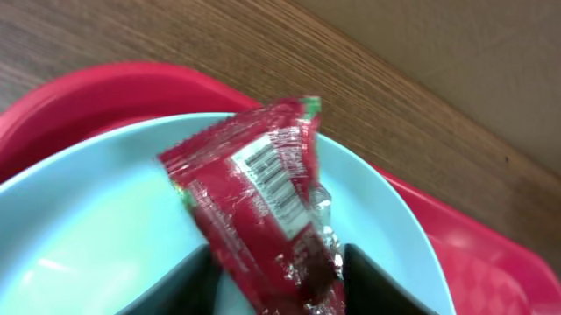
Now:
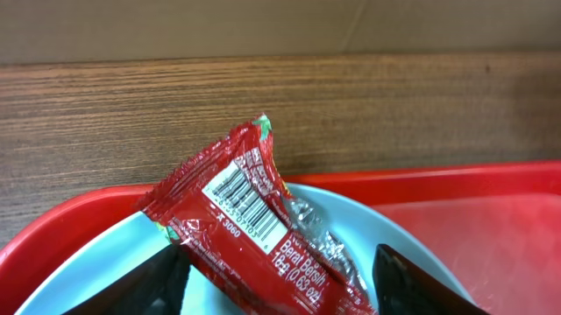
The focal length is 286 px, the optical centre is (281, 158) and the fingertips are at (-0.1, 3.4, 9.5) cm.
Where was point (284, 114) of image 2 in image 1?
[358, 103]
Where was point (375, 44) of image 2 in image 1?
[447, 90]
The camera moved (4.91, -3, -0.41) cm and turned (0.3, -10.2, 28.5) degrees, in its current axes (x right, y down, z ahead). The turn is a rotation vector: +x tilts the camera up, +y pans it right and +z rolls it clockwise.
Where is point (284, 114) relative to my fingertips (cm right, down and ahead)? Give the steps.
Same point in image 1: (358, 103)
Lens distortion: small
Without the rotation = (358, 103) rotated by (-0.3, 10.2, -28.5) degrees = (375, 57)
Shift in x = 375 - 284 = 91 px
Pixels from centre = 375 - 281 = 94 px
Depth = (focal length · move right - pixels from centre · move ahead) / shift = (286 · 4.91 - 94 · (-0.41)) / 91 = (1404.26 - (-38.54)) / 91 = 1442.8 / 91 = 15.9 cm
Right of the camera = (x - centre x) · depth / focal length = (284 - 281) · 15.9 / 286 = 0.2 cm
Down from the camera = (y - centre y) · depth / focal length = (114 - 158) · 15.9 / 286 = -2.4 cm
From the fingertips = (right, down, depth) - fingertips = (0.2, -2.4, 15.9) - (-0.1, 3.4, 9.5) = (0.3, -5.8, 6.4) cm
Would closing now pinch that exact spot? no
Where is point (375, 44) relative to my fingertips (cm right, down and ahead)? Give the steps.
Same point in image 1: (447, 90)
Lens distortion: small
Without the rotation = (447, 90) rotated by (-0.3, 10.2, -28.5) degrees = (459, -9)
Shift in x = 459 - 375 = 84 px
Pixels from centre = 459 - 281 = 178 px
Depth = (focal length · move right - pixels from centre · move ahead) / shift = (286 · 4.91 - 178 · (-0.41)) / 84 = (1404.26 - (-72.98)) / 84 = 1477.24 / 84 = 17.6 cm
Right of the camera = (x - centre x) · depth / focal length = (375 - 281) · 17.6 / 286 = 5.8 cm
Down from the camera = (y - centre y) · depth / focal length = (44 - 158) · 17.6 / 286 = -7.0 cm
From the fingertips = (right, down, depth) - fingertips = (5.8, -7.0, 17.6) - (-0.1, 3.4, 9.5) = (5.9, -10.4, 8.1) cm
Would closing now pinch that exact spot? no
